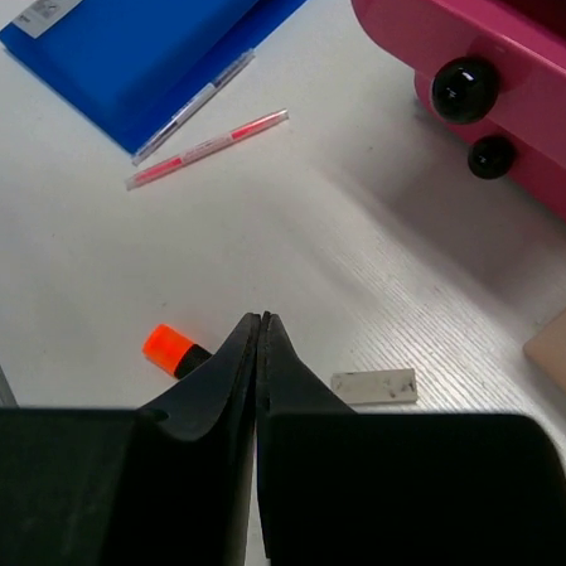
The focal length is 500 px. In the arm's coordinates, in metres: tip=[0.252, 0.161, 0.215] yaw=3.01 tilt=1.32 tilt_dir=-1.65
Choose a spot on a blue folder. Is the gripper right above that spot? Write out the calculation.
Blue folder: pixel (158, 27)
Spot straight below the gripper: (324, 419)
Error right in the image ≈ -0.152 m
Error up in the image ≈ 0.368 m
Image right, in the arm's axes = (cos(yaw), sin(yaw)) = (cos(3.01), sin(3.01)) = (-0.991, 0.131)
Image up, in the arm's axes = (-sin(yaw), cos(yaw)) = (-0.131, -0.991)
Move = error right · image right + error up · image up = -0.152 · (-0.991, 0.131) + 0.368 · (-0.131, -0.991) = (0.102, -0.385) m
Target = tip + move = (0.252, 0.161) + (0.102, -0.385) = (0.354, -0.224) m
Distance to move = √(0.102² + (-0.385)²) = 0.398 m
Lined up (within 0.02 m)? 0.398 ≥ 0.02, so no
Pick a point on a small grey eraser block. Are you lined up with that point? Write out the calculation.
Small grey eraser block: pixel (371, 386)
Spot straight below the gripper: (324, 419)
Error right in the image ≈ 0.032 m
Error up in the image ≈ 0.019 m
Image right, in the arm's axes = (cos(yaw), sin(yaw)) = (cos(3.01), sin(3.01)) = (-0.991, 0.131)
Image up, in the arm's axes = (-sin(yaw), cos(yaw)) = (-0.131, -0.991)
Move = error right · image right + error up · image up = 0.032 · (-0.991, 0.131) + 0.019 · (-0.131, -0.991) = (-0.034, -0.015) m
Target = tip + move = (0.252, 0.161) + (-0.034, -0.015) = (0.218, 0.146) m
Distance to move = √((-0.034)² + (-0.015)²) = 0.037 m
Lined up (within 0.02 m)? 0.037 ≥ 0.02, so no
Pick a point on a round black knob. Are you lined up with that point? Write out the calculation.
Round black knob: pixel (465, 83)
Spot straight below the gripper: (324, 419)
Error right in the image ≈ 0.083 m
Error up in the image ≈ 0.123 m
Image right, in the arm's axes = (cos(yaw), sin(yaw)) = (cos(3.01), sin(3.01)) = (-0.991, 0.131)
Image up, in the arm's axes = (-sin(yaw), cos(yaw)) = (-0.131, -0.991)
Move = error right · image right + error up · image up = 0.083 · (-0.991, 0.131) + 0.123 · (-0.131, -0.991) = (-0.098, -0.111) m
Target = tip + move = (0.252, 0.161) + (-0.098, -0.111) = (0.154, 0.050) m
Distance to move = √((-0.098)² + (-0.111)²) = 0.148 m
Lined up (within 0.02 m)? 0.148 ≥ 0.02, so no
